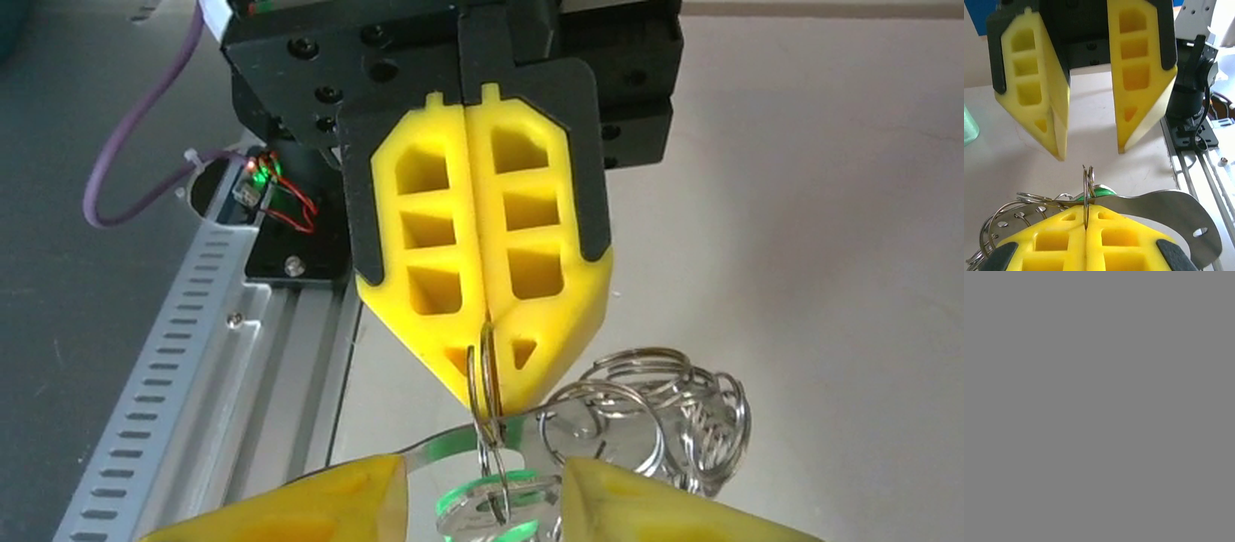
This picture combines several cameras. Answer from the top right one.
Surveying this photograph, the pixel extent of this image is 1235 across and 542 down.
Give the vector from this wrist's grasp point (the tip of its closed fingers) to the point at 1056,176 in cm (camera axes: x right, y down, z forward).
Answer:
(-6.6, 3.5, 27.4)

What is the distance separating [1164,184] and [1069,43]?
265 millimetres

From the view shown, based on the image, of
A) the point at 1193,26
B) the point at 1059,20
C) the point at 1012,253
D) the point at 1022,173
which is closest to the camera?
the point at 1012,253

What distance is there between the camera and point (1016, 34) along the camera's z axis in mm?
96

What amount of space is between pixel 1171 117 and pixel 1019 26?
37.8 cm

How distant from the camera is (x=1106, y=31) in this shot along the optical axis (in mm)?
130

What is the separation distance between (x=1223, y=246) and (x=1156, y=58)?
264mm

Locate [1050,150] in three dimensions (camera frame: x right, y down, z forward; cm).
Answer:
(-2.1, 0.6, 9.3)

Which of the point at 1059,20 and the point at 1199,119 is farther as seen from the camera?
the point at 1199,119

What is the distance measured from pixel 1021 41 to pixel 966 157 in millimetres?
414

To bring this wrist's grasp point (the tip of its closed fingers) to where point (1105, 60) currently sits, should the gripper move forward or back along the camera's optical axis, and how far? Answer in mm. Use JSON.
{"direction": "forward", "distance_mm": 55}

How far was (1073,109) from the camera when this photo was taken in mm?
511

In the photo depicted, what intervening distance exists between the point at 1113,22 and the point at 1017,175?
0.346m

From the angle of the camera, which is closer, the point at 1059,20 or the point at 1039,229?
the point at 1039,229

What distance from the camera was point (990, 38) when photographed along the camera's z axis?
3.78 inches

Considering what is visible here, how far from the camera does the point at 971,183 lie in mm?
376

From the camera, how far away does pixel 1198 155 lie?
37.0cm

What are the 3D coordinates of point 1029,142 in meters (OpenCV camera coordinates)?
(-0.143, 0.014, 0.442)

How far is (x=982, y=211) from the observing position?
33.1cm

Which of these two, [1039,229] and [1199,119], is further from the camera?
[1199,119]

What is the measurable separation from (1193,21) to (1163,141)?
19.2 centimetres

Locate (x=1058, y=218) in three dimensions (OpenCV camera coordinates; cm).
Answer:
(-1.5, 3.0, 7.9)

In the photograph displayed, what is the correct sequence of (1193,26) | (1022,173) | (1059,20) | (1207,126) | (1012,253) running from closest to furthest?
(1012,253) < (1059,20) < (1193,26) < (1022,173) < (1207,126)

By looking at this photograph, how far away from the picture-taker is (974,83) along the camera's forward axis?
2.524 feet

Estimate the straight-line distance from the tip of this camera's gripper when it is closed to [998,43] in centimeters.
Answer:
8.6

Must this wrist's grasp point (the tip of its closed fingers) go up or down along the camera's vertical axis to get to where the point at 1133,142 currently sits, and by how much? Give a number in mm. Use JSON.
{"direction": "up", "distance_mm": 32}

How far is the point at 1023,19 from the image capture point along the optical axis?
0.096m
